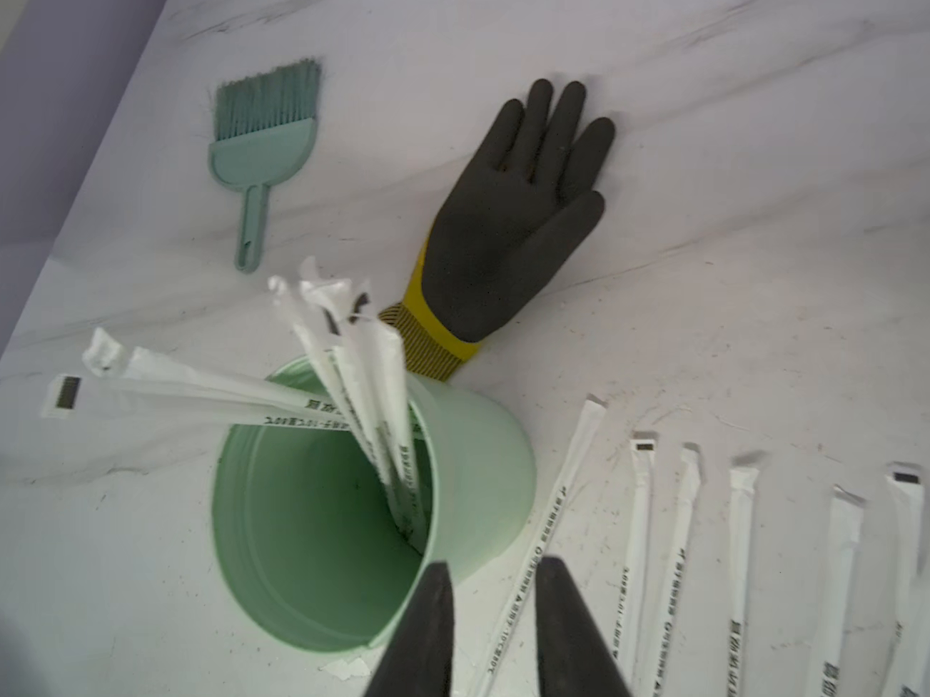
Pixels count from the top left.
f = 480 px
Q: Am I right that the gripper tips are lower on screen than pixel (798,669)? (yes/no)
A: no
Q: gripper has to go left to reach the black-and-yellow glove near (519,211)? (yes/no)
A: no
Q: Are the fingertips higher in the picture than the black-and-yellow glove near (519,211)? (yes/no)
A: no
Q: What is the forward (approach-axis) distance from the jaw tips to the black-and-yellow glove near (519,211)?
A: 10.7 inches
